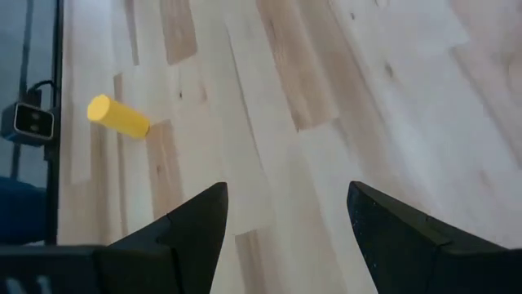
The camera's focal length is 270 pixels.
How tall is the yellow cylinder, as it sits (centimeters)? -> 6.0
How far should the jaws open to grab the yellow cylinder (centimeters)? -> 2.8
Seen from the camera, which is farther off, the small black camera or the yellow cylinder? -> small black camera
